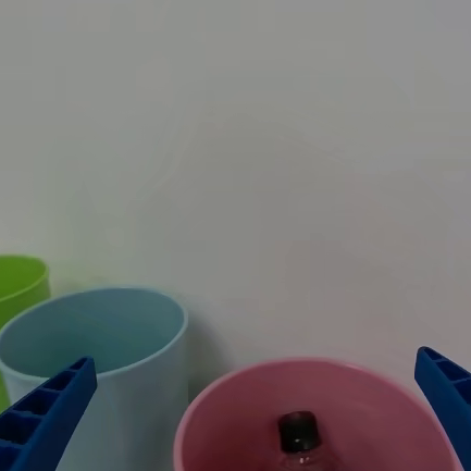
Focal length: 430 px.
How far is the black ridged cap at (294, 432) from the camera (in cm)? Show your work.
Real span ≈ 2.9 cm
Edges: (280, 435), (317, 428)
Apparent span = √((317 − 280)² + (435 − 428)²) = 38 px
Depth = focal length × real span ÷ apparent span = 430 × 2.9 ÷ 38 = 32.8 cm
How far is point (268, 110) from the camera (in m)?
0.34
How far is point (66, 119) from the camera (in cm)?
47.5
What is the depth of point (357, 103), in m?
0.30
